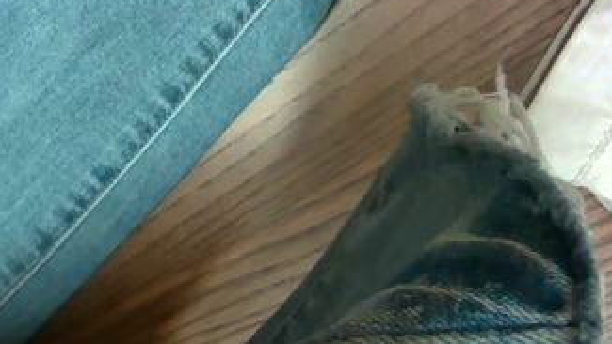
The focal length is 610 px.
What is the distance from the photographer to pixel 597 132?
222mm

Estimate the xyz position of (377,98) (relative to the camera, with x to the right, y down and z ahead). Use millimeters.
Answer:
(27, -28, 246)

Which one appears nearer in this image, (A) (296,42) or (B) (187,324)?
(A) (296,42)

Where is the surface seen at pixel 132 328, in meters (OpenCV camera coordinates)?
(-0.082, 0.074, 0.276)

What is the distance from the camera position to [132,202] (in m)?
0.261

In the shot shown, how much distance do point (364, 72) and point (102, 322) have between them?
164mm

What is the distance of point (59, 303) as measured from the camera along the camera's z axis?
10.82 inches

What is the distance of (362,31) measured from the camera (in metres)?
0.240

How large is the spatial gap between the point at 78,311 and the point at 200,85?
4.86 inches

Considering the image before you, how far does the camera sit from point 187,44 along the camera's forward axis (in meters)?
0.242

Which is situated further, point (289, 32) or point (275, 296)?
point (275, 296)

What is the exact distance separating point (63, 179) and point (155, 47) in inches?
2.81

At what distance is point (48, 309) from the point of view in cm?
27.6

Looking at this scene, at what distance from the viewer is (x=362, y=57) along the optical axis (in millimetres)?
242

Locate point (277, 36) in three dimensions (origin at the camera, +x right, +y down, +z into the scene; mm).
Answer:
(-12, -52, 241)

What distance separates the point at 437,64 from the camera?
0.242 m

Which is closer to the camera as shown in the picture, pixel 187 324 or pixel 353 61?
pixel 353 61

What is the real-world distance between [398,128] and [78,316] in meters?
0.170

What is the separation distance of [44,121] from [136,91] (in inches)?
1.74

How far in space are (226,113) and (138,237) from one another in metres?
0.069

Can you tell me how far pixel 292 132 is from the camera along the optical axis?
25.1 cm
